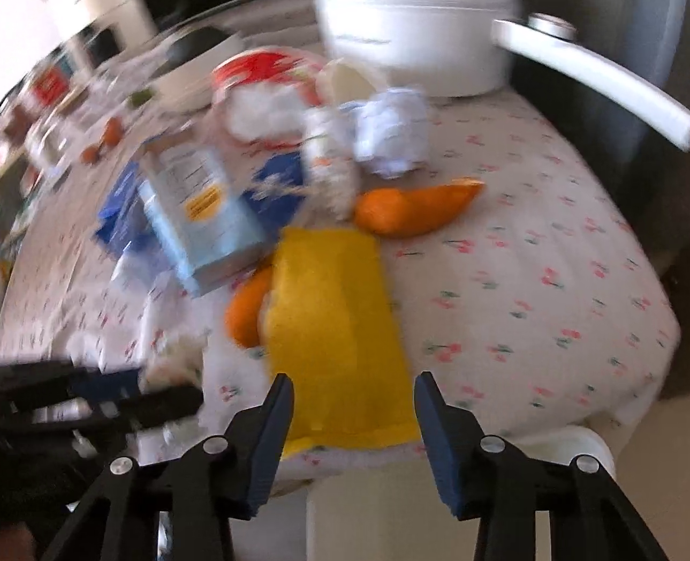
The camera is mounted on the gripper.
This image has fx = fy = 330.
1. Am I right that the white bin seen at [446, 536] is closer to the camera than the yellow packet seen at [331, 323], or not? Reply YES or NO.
NO
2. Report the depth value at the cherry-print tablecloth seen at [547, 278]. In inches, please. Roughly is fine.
About 7 in
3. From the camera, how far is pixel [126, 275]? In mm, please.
About 191 mm
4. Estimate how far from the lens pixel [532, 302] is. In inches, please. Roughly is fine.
About 7 in
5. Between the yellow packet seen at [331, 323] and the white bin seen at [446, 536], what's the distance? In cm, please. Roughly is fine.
About 20 cm
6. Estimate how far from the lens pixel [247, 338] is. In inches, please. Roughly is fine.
About 7 in
